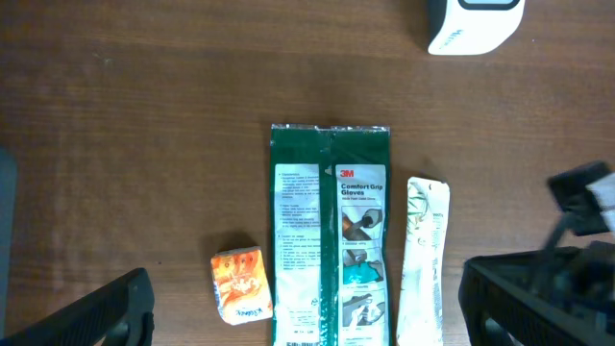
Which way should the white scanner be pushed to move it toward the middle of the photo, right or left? Left.
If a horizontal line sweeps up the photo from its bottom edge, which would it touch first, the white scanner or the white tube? The white tube.
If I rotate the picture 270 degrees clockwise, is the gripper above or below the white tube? Below.
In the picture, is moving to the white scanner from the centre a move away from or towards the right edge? Towards.
